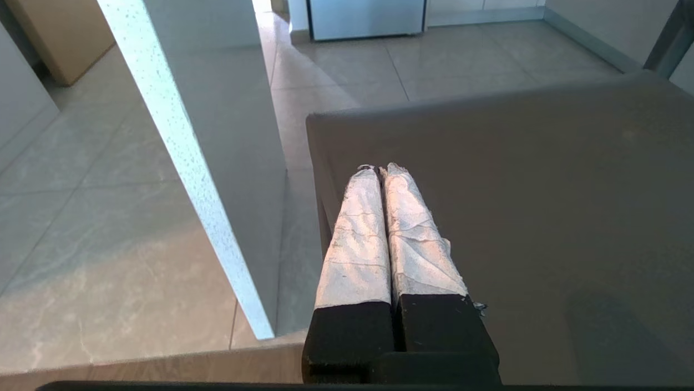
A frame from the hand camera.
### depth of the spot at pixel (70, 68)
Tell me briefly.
The camera sees the spot at pixel (70, 68) at a depth of 179.1cm.

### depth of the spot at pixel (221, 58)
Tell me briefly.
The camera sees the spot at pixel (221, 58) at a depth of 55.9cm.

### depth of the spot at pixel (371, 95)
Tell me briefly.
The camera sees the spot at pixel (371, 95) at a depth of 162.0cm.

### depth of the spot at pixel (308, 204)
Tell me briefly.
The camera sees the spot at pixel (308, 204) at a depth of 112.1cm.

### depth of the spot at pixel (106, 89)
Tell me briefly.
The camera sees the spot at pixel (106, 89) at a depth of 174.5cm.

